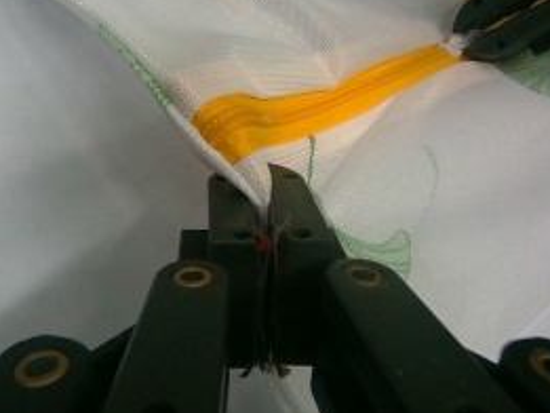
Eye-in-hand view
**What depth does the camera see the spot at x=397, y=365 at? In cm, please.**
The spot at x=397, y=365 is at a depth of 5.5 cm.

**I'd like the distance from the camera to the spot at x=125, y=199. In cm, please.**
Measured from the camera, the spot at x=125, y=199 is 11.0 cm away.

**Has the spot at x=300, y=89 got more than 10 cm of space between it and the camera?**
yes

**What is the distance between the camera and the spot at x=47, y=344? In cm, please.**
The spot at x=47, y=344 is at a depth of 5.8 cm.

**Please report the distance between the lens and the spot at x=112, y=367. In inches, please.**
The camera sees the spot at x=112, y=367 at a depth of 2.5 in.

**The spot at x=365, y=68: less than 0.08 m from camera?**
no

